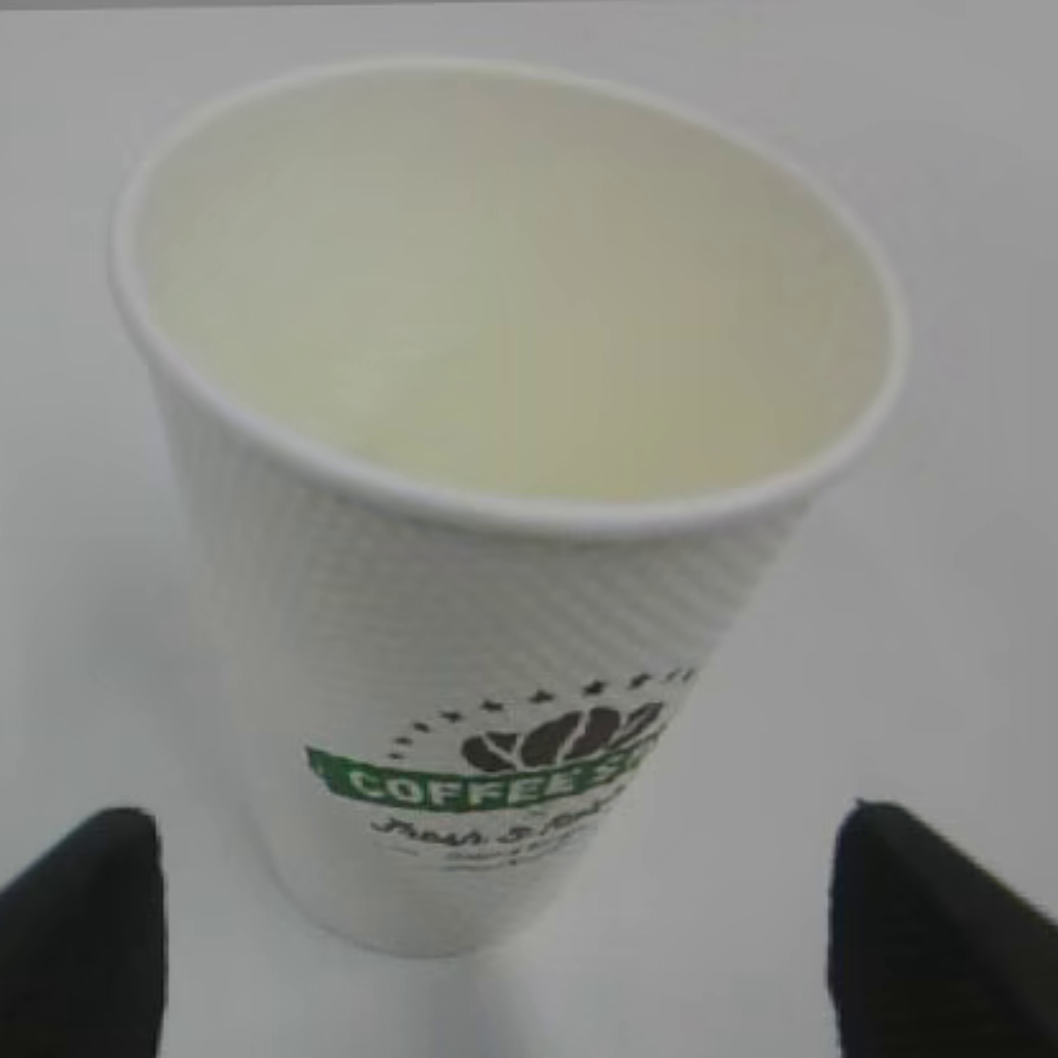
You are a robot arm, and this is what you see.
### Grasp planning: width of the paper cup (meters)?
0.083 metres

